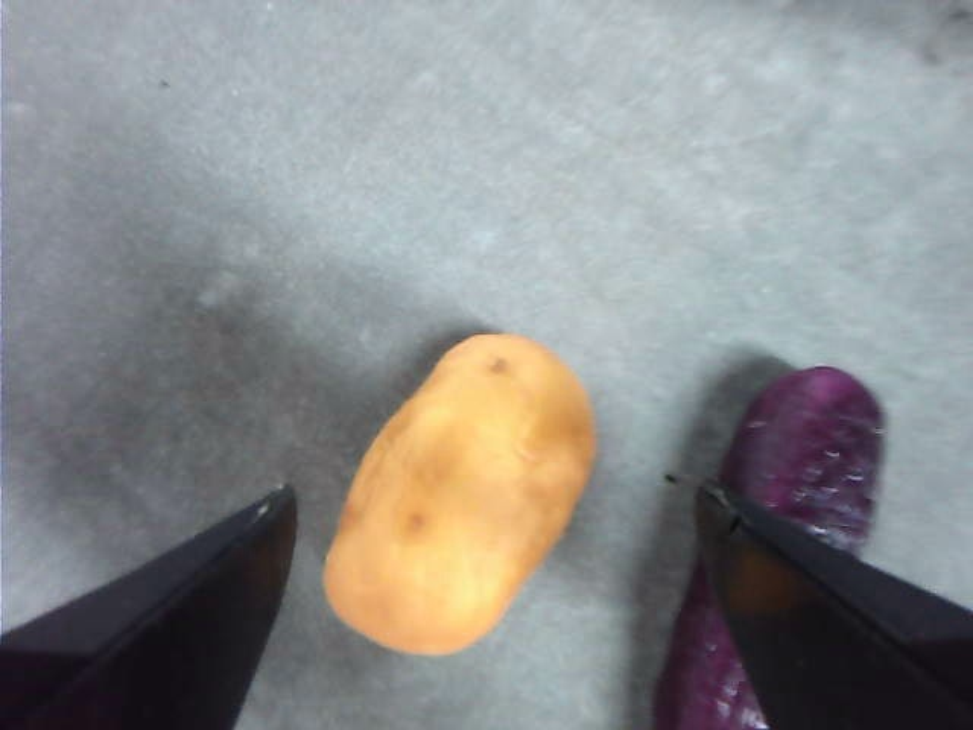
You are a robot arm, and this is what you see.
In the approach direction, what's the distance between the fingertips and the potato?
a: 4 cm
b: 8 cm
a
